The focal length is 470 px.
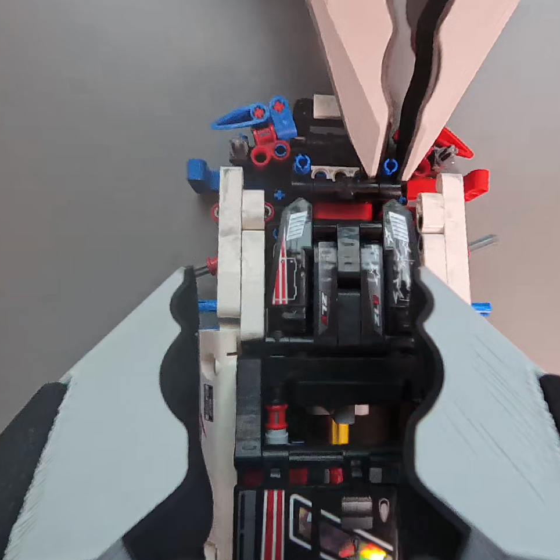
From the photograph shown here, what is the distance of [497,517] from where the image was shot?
0.202ft

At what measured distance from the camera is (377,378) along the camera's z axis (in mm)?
150

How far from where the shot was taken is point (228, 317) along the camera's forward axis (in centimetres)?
16.0

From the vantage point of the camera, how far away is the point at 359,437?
15.5 centimetres

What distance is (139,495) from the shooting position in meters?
0.068
